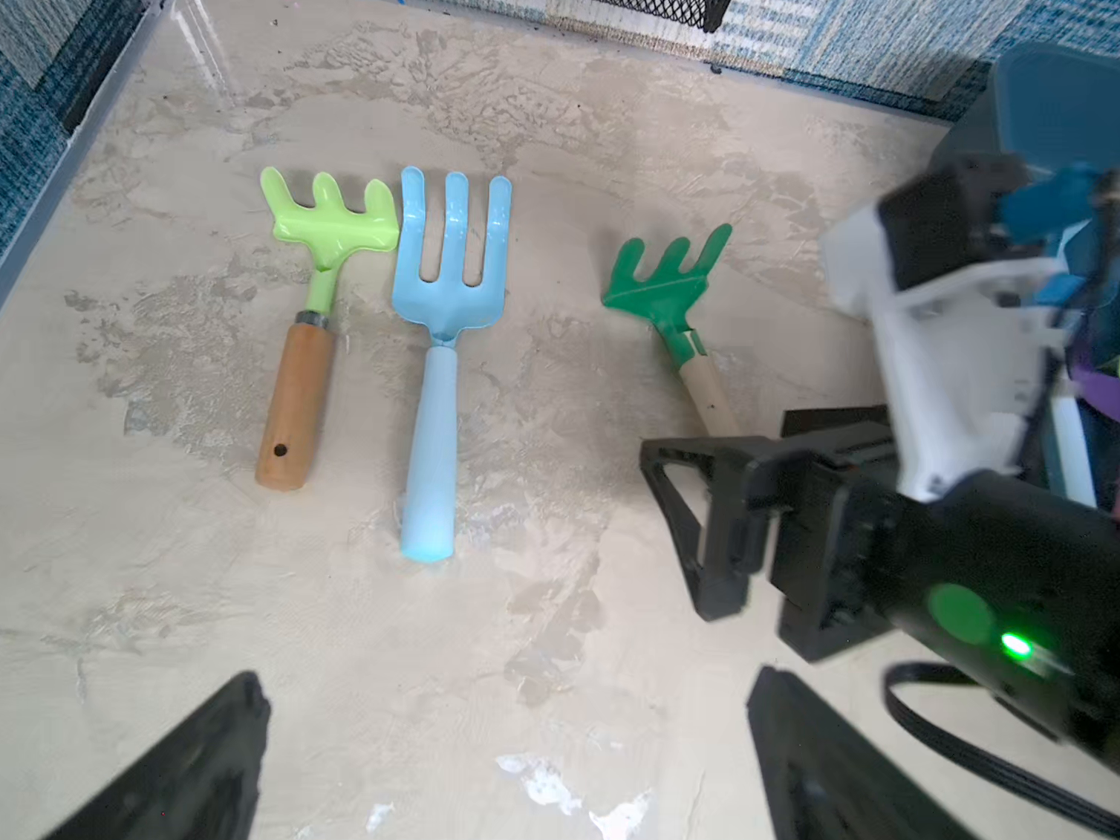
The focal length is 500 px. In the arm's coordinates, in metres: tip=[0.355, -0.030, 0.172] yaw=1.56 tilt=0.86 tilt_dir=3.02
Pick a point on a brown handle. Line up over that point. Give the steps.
Brown handle: pixel (294, 415)
Spot straight below the gripper: (481, 657)
Error right in the picture ≈ -0.095 m
Error up in the picture ≈ 0.104 m
Picture right, in the arm's axes = (cos(yaw), sin(yaw)) = (cos(1.56), sin(1.56)) = (0.011, 1.000)
Picture up, in the arm's axes = (-sin(yaw), cos(yaw)) = (-1.000, 0.011)
Move = error right * picture right + error up * picture up = -0.095 * (0.011, 1.000) + 0.104 * (-1.000, 0.011) = (-0.105, -0.094) m
New position = tip + move = (0.355, -0.030) + (-0.105, -0.094) = (0.250, -0.124) m
Distance to move = sqrt((-0.105)^2 + (-0.094)^2) = 0.141 m
Lined up before moving (within 0.02 m)? 0.141 >= 0.02, so no
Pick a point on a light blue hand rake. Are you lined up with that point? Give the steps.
Light blue hand rake: pixel (452, 307)
Spot straight below the gripper: (481, 657)
Error right in the picture ≈ -0.021 m
Error up in the picture ≈ 0.172 m
Picture right, in the arm's axes = (cos(yaw), sin(yaw)) = (cos(1.56), sin(1.56)) = (0.011, 1.000)
Picture up, in the arm's axes = (-sin(yaw), cos(yaw)) = (-1.000, 0.011)
Move = error right * picture right + error up * picture up = -0.021 * (0.011, 1.000) + 0.172 * (-1.000, 0.011) = (-0.172, -0.019) m
New position = tip + move = (0.355, -0.030) + (-0.172, -0.019) = (0.183, -0.049) m
Distance to move = sqrt((-0.172)^2 + (-0.019)^2) = 0.173 m
Lined up (within 0.02 m)? 0.173 >= 0.02, so no
